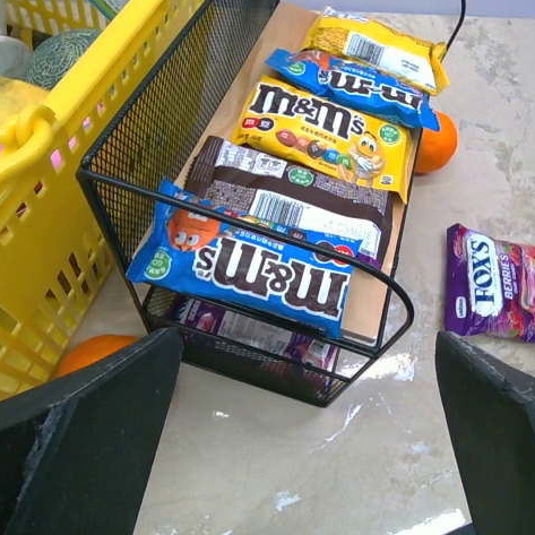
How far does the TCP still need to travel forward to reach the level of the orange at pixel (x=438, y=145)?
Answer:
approx. 36.2 centimetres
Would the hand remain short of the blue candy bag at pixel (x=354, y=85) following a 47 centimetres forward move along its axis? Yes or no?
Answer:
no
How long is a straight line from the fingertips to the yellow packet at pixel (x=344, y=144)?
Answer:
approx. 19.4 centimetres
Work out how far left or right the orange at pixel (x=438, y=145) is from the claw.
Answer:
13.5 centimetres to the right
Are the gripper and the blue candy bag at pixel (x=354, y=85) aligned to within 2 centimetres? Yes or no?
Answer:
no
